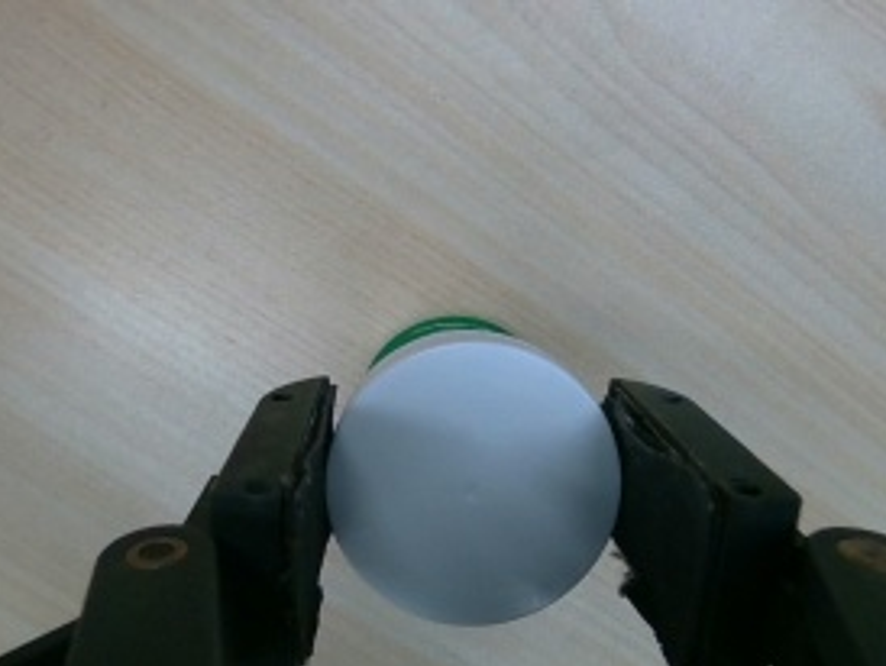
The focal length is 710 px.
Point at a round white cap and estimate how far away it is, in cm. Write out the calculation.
Pixel: (473, 486)
Opposite edges: (353, 395), (589, 566)
Size in the image = √((589 - 353)² + (566 - 395)²) = 291 px
Real size ≈ 3.6 cm
Depth = focal length × real size / size in the image = 710 × 3.6 / 291 = 8.8 cm
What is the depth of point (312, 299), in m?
0.146
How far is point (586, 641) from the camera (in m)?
0.160
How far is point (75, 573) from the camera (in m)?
0.159
